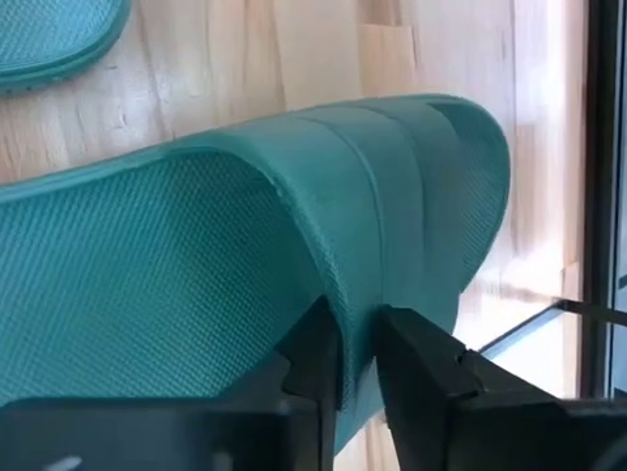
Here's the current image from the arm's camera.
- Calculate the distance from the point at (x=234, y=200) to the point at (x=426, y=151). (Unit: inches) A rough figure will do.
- approx 3 inches
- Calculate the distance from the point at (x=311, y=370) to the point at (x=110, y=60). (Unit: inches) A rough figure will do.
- approx 5 inches
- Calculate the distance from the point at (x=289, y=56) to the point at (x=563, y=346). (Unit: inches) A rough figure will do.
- approx 13 inches
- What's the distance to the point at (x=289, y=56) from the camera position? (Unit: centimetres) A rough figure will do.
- That's 18 centimetres.
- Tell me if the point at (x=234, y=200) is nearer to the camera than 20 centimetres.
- Yes
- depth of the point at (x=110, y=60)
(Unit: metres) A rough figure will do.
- Maybe 0.15 metres.
